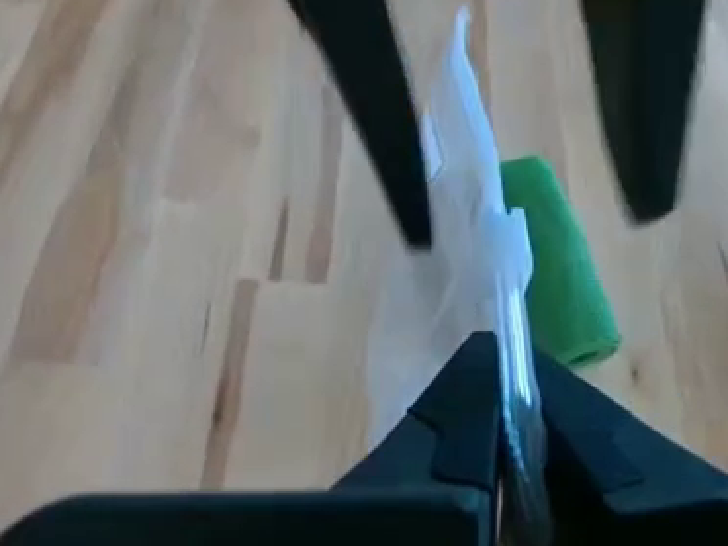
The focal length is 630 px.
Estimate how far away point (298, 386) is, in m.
0.282
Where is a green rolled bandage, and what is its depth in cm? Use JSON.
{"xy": [558, 278], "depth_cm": 28.5}
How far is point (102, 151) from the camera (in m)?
0.322
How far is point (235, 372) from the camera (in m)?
0.280
